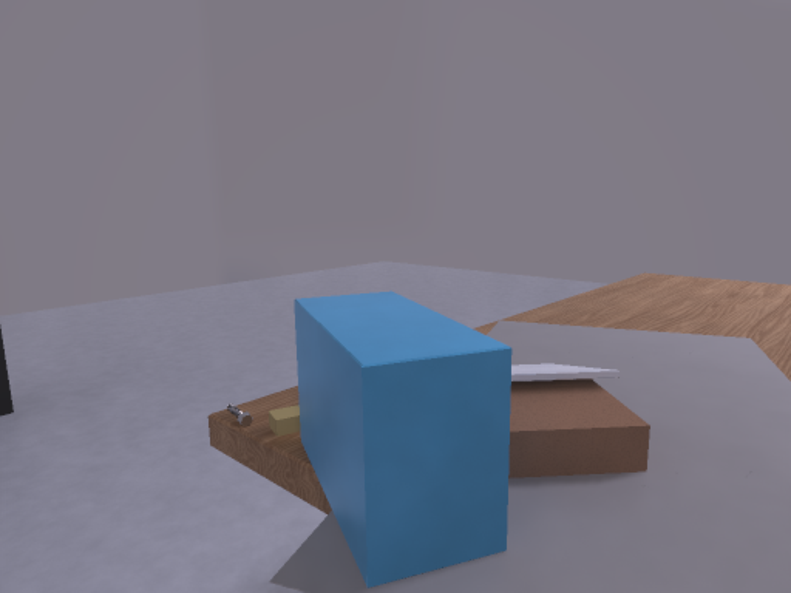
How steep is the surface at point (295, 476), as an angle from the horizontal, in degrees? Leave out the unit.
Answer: 90
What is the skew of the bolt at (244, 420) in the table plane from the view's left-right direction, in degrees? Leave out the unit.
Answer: 53
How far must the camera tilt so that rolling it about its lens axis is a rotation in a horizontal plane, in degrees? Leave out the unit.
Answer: 79
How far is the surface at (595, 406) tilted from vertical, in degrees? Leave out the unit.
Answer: 90
